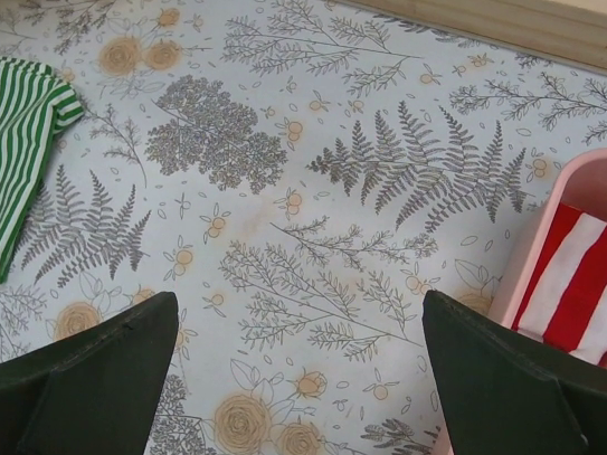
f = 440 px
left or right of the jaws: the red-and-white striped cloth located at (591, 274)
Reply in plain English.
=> Right.
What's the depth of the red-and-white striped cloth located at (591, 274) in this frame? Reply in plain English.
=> 23.1 centimeters or so.
